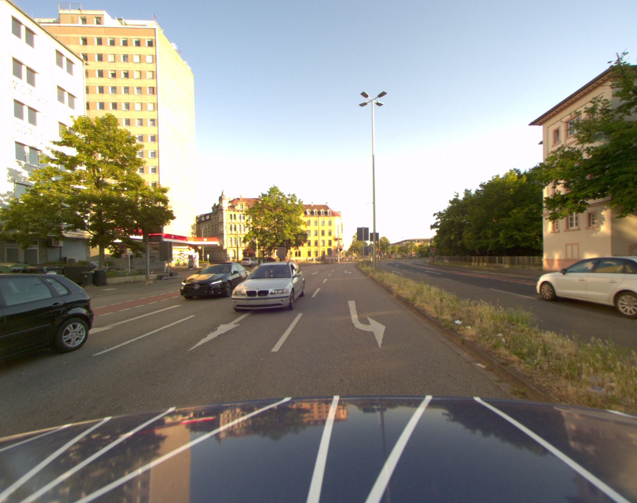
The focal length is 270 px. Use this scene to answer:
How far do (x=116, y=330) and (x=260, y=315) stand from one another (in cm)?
345

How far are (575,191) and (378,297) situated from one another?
15.3 m

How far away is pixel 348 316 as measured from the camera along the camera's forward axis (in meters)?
7.46

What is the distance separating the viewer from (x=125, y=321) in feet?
27.0

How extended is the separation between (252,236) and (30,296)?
5598 cm

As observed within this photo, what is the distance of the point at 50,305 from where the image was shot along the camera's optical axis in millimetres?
4935

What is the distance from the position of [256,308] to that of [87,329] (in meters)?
3.35

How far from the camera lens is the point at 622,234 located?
16.0m

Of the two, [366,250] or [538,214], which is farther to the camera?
[366,250]

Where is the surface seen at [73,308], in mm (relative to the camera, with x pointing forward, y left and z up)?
(5183, 4346, -1026)

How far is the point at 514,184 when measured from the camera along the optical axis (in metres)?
29.4

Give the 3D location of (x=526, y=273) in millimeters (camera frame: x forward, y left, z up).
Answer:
(20945, -16923, -1787)

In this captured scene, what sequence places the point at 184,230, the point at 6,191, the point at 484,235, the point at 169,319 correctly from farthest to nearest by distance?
the point at 184,230 → the point at 484,235 → the point at 6,191 → the point at 169,319

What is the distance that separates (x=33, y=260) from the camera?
20666 mm

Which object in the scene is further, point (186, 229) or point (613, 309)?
point (186, 229)

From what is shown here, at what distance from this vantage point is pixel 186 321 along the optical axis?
7782 mm

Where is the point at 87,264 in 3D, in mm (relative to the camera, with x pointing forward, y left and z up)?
(21840, 17235, -1065)

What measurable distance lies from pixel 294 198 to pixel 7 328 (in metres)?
56.0

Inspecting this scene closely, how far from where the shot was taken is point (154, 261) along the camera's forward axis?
2451cm

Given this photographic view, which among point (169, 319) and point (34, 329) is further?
point (169, 319)

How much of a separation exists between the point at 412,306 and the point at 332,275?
53.0 feet

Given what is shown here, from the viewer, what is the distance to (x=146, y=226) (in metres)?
18.7

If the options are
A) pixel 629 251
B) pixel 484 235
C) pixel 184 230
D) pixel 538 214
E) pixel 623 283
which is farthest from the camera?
pixel 184 230
